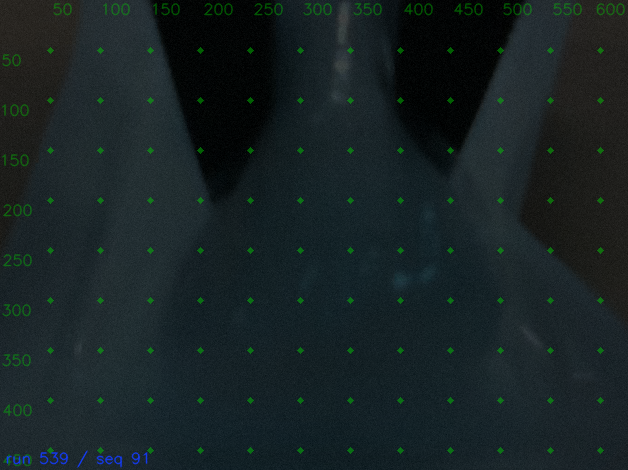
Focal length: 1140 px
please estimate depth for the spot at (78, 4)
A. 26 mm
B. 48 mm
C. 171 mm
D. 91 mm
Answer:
C. 171 mm
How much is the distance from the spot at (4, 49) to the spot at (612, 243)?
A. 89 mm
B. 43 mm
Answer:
A. 89 mm
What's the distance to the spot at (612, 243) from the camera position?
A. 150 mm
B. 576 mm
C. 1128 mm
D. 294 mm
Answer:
A. 150 mm
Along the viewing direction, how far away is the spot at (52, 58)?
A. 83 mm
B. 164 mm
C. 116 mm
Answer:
B. 164 mm
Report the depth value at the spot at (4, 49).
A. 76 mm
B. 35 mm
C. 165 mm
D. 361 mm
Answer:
C. 165 mm
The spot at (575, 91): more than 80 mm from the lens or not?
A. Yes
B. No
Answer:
A. Yes
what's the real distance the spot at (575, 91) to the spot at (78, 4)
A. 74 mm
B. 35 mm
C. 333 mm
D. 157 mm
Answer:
A. 74 mm
